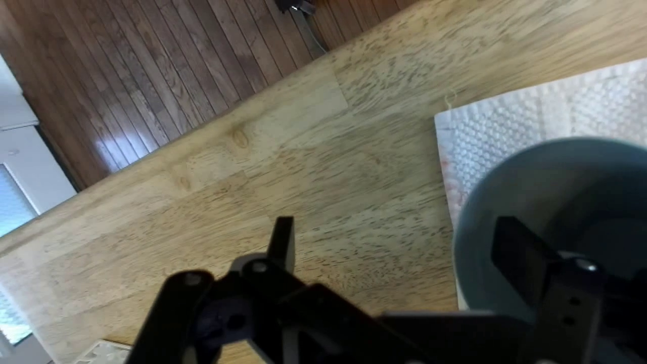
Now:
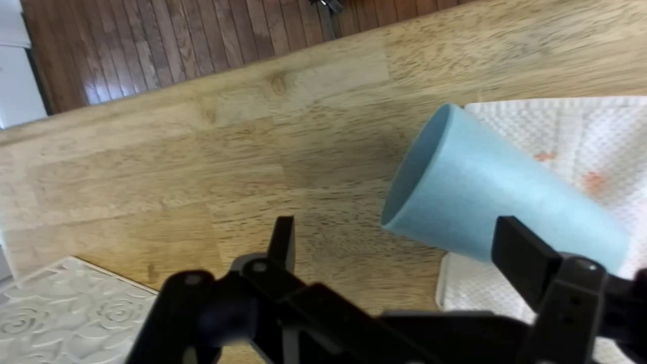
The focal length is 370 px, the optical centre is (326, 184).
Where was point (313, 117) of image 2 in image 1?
[283, 162]
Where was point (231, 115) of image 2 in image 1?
[205, 177]
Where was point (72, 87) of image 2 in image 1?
[84, 151]
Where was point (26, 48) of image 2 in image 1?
[35, 125]
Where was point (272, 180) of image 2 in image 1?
[261, 232]
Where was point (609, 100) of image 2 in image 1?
[593, 75]
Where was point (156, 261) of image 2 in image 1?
hidden
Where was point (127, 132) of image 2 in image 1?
[114, 215]
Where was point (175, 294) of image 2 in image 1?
on the gripper
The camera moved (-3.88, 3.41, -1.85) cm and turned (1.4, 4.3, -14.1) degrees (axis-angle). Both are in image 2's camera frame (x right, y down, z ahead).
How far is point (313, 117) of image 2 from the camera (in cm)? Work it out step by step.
In image 1: (283, 162)
Lens distortion: small
Without the rotation = (283, 162) rotated by (-1.4, -4.3, 14.1) degrees = (261, 157)
Shift in x = 261 - 313 = -52 px
Pixels from centre = 261 - 326 = -65 px
Depth = (focal length × move right - pixels from centre × move ahead) / shift = (370 × (-3.88) - (-65) × (-1.85)) / (-52) = (-1435.6 - 120.25) / (-52) = -1555.85 / (-52) = 29.9 cm
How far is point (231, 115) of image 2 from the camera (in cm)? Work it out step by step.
In image 1: (205, 177)
Lens distortion: small
Without the rotation = (205, 177) rotated by (-1.4, -4.3, 14.1) degrees = (178, 152)
Shift in x = 178 - 231 = -53 px
Pixels from centre = 178 - 326 = -148 px
Depth = (focal length × move right - pixels from centre × move ahead) / shift = (370 × (-3.88) - (-148) × (-1.85)) / (-53) = (-1435.6 - 273.8) / (-53) = -1709.4 / (-53) = 32.3 cm
